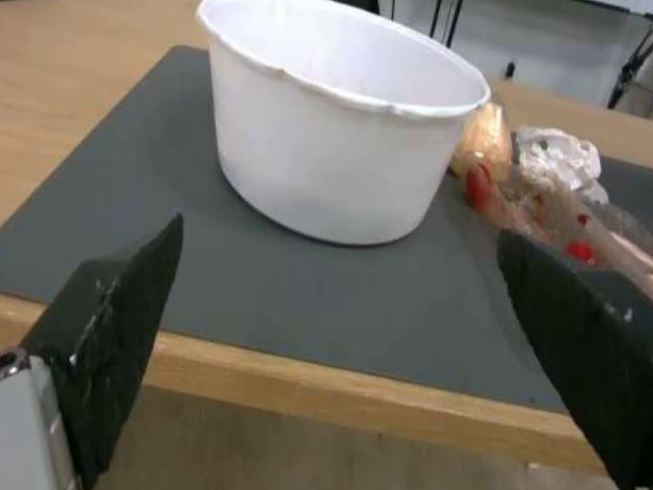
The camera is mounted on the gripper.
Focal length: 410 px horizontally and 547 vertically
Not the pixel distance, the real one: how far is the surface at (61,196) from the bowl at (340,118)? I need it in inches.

It's about 7.5 inches.

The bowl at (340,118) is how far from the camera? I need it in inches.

Roughly 9.5 inches.

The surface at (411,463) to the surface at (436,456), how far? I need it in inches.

approx 3.2 inches

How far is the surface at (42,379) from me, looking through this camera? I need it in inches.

I'd estimate 2.7 inches.

